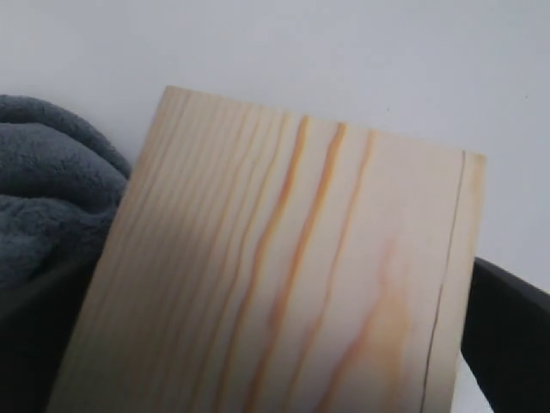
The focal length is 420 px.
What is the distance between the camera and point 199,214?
3.49 inches

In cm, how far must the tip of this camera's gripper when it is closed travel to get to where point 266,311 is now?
4.0

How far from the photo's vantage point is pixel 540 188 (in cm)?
16.4

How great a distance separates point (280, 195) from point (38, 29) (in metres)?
0.202

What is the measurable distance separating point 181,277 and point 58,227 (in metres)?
0.067

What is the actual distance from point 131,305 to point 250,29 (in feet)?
0.507

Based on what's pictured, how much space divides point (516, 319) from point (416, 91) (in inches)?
4.49

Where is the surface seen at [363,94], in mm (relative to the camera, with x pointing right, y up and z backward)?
(39, 42, -185)

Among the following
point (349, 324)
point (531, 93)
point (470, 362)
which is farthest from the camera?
point (531, 93)

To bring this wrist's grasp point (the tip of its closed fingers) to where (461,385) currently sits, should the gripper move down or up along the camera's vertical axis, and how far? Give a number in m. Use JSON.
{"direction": "down", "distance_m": 0.035}

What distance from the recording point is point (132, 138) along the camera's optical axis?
7.77 inches

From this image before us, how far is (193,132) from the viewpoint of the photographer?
0.094m

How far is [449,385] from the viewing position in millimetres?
76

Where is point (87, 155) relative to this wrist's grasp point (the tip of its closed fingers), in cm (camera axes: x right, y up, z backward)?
(-7.4, 4.7, -4.6)

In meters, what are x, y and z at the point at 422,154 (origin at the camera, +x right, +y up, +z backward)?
(0.031, 0.007, -0.088)

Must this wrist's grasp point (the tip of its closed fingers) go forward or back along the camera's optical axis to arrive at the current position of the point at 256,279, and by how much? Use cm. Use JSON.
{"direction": "back", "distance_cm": 3.7}

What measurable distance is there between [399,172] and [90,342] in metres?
0.071

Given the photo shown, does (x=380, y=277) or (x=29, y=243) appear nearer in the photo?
(x=380, y=277)

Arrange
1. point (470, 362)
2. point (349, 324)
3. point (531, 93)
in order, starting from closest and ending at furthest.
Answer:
point (349, 324), point (470, 362), point (531, 93)

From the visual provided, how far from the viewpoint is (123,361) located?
0.082 meters

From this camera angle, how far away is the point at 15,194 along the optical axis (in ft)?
0.525

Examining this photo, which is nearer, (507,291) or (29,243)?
(507,291)

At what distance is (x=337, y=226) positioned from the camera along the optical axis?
0.279 ft

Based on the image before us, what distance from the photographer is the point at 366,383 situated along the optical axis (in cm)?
7.7

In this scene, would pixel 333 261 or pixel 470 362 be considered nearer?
pixel 333 261

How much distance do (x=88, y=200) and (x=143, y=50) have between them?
8.9 cm

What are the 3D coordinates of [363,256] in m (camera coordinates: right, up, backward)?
(0.018, -0.013, -0.083)
